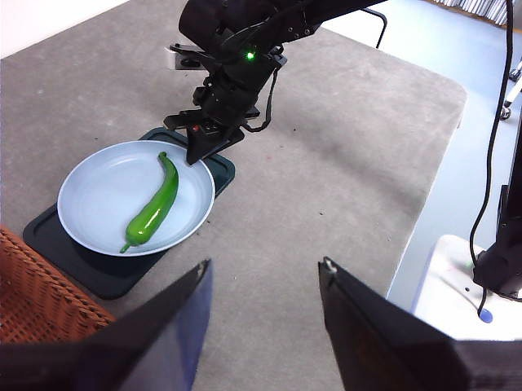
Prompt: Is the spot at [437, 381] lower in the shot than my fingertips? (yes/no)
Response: Yes.

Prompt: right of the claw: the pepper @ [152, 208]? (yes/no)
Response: no

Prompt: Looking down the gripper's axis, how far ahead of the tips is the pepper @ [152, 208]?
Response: Estimated 342 millimetres.

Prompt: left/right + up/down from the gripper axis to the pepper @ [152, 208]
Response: You'd move 152 millimetres to the left and 117 millimetres down.

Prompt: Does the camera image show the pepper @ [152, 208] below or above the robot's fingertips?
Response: The pepper @ [152, 208] appears above the robot's fingertips in the camera image.

